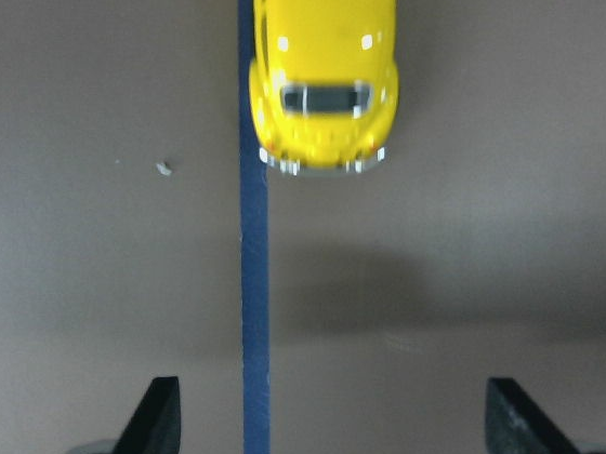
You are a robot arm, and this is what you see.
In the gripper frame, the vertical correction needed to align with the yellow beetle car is 3.8 inches up.
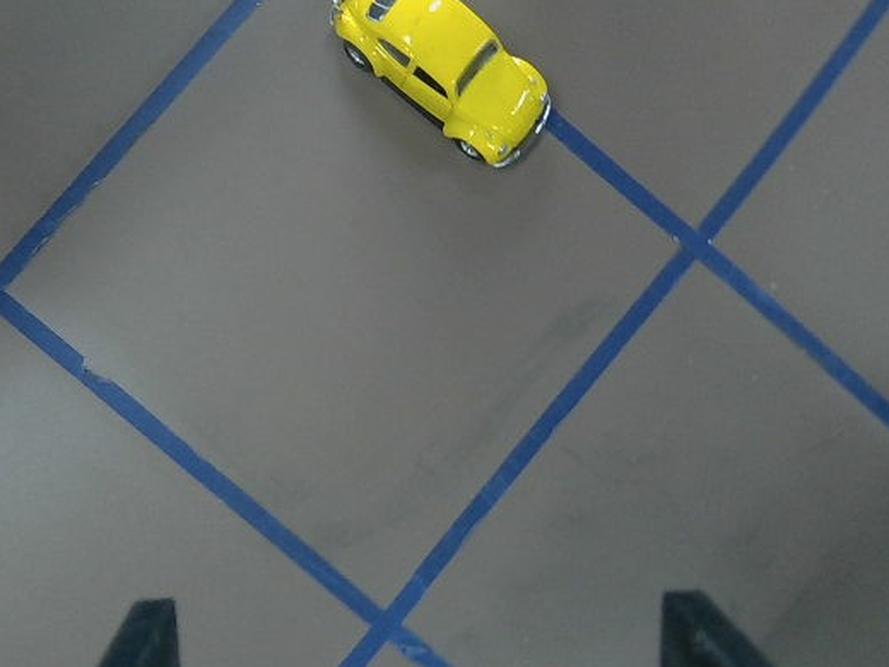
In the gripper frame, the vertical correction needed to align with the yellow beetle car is 6.5 inches up.
